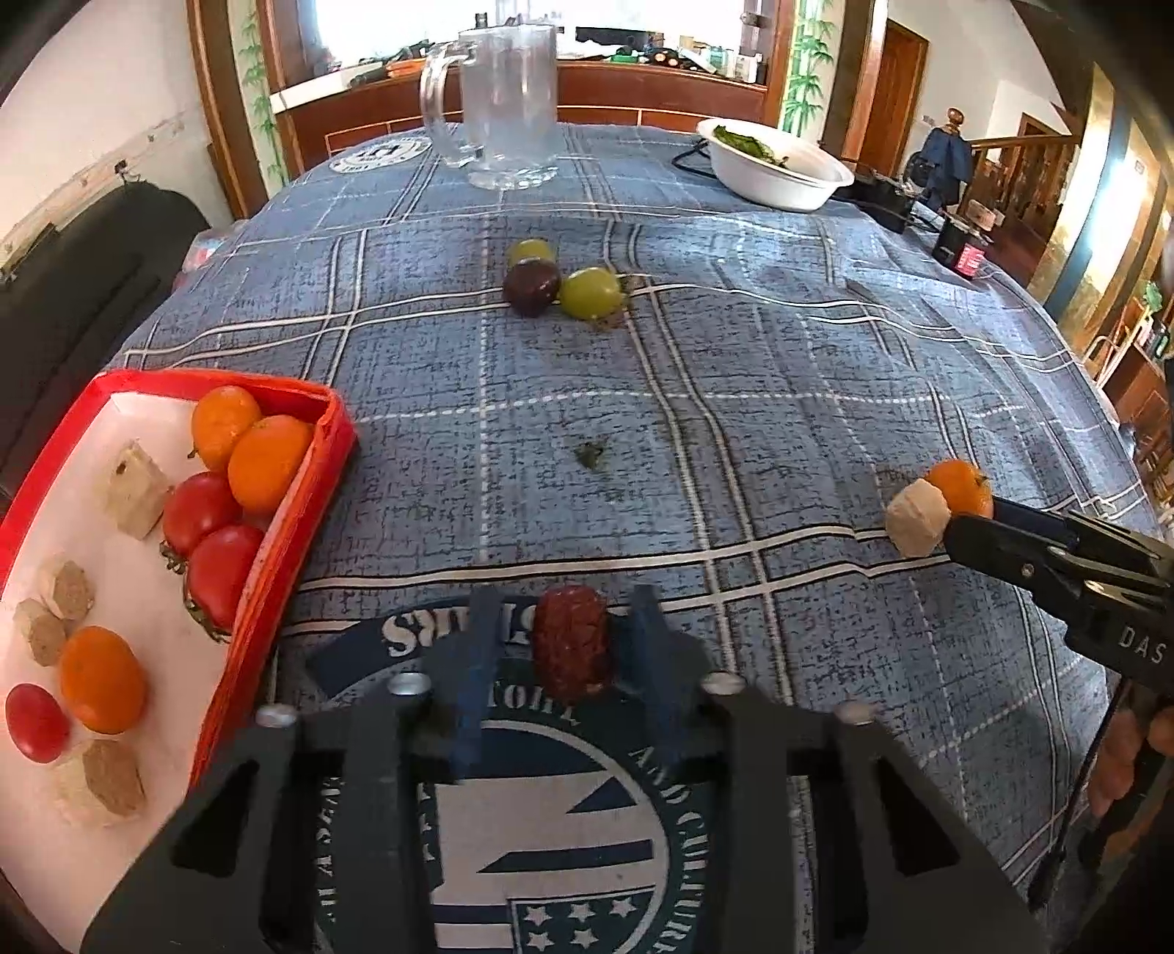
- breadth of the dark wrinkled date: 19 mm
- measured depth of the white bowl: 312 mm
